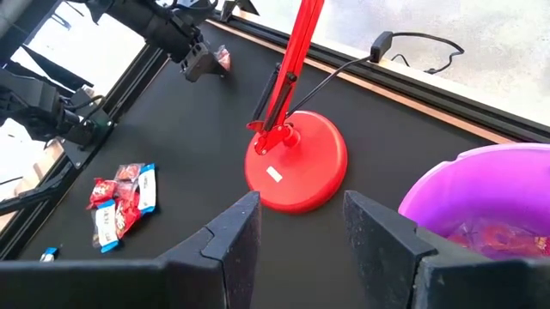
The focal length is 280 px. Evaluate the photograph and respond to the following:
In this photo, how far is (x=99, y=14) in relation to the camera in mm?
365

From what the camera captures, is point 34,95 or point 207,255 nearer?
point 207,255

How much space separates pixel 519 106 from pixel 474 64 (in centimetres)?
113.1

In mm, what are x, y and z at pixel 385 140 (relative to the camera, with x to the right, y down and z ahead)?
(140, -20, 371)

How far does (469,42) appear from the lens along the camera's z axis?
126.0cm

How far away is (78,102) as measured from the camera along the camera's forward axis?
64.5 cm

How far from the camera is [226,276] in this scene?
0.060m

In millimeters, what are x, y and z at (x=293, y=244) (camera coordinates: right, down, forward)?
(17, 118, 372)

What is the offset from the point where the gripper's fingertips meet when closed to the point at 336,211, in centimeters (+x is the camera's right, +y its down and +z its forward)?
(6.2, 5.5, 25.5)

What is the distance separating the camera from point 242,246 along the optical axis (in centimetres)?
7.3

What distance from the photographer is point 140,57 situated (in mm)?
639

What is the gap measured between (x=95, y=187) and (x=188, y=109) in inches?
9.29

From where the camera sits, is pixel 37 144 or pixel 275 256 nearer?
pixel 275 256

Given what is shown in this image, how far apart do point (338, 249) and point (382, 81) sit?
0.234 meters

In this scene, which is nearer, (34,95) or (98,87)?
(34,95)

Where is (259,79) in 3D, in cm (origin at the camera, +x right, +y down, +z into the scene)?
(-3.7, -13.5, 49.5)

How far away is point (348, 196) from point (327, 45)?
1.275 ft

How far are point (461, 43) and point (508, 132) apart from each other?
1.230m

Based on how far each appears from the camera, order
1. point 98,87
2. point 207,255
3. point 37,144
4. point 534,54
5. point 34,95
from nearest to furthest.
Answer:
point 207,255, point 34,95, point 98,87, point 37,144, point 534,54

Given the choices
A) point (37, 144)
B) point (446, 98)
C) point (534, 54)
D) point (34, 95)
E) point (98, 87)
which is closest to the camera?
point (446, 98)

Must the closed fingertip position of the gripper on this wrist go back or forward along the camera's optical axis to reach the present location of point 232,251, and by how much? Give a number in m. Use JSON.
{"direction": "back", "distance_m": 0.046}

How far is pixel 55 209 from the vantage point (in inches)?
23.64

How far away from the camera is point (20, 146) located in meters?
0.739

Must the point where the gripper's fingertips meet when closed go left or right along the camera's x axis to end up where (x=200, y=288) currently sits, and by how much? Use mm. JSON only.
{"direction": "left", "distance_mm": 24}

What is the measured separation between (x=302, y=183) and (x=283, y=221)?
0.214ft

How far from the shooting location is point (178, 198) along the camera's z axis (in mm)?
476

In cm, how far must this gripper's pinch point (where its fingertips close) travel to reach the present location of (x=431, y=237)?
4.9
